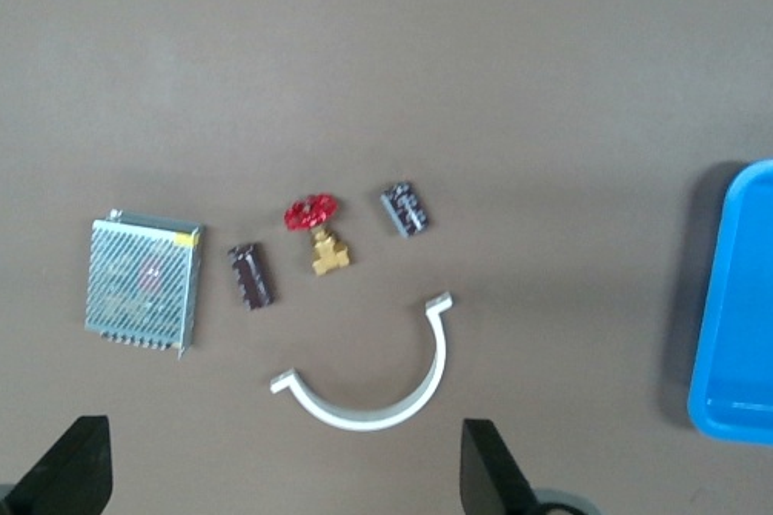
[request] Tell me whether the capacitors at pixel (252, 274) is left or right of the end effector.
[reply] Left.
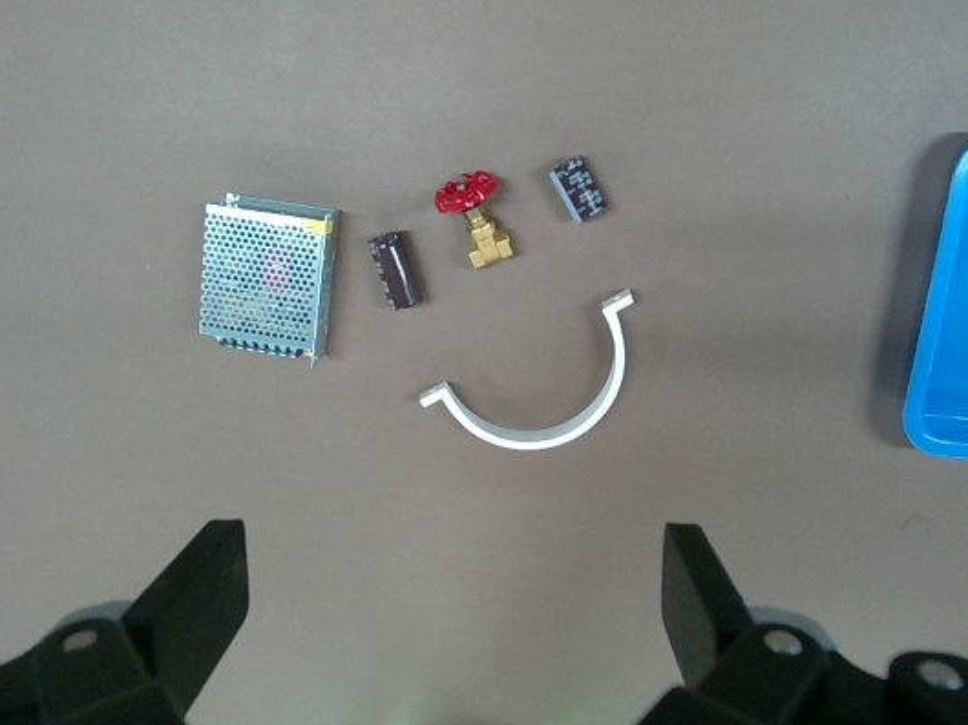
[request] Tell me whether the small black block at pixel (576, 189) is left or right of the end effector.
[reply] Right.
